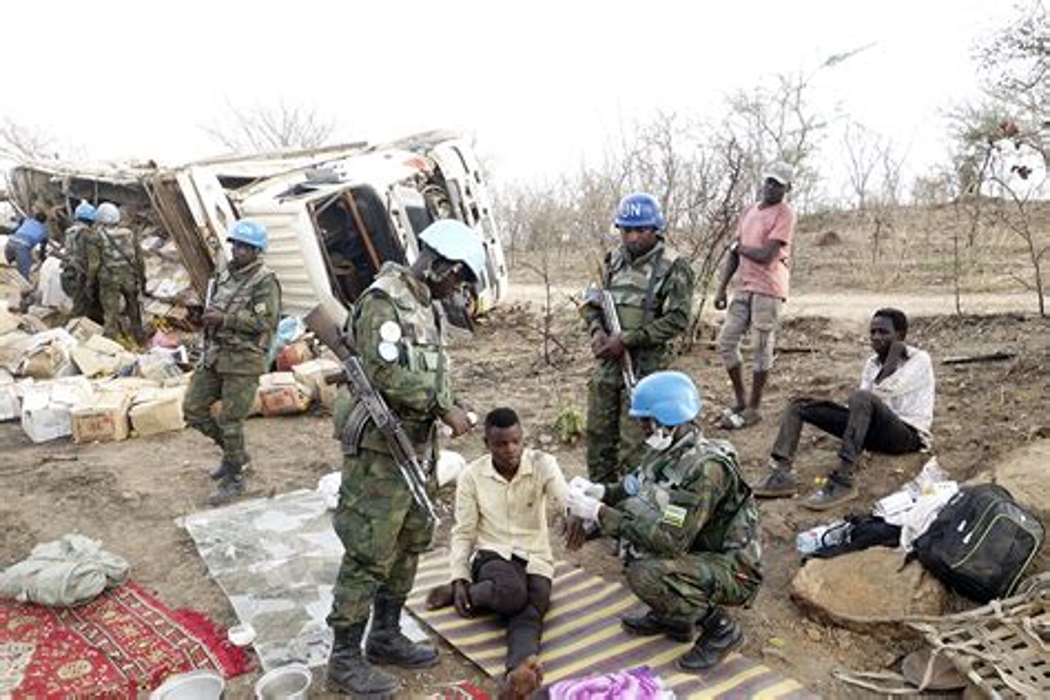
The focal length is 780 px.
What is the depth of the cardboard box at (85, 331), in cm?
794.3
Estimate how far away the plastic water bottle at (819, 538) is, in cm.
364.3
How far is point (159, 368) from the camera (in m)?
7.018
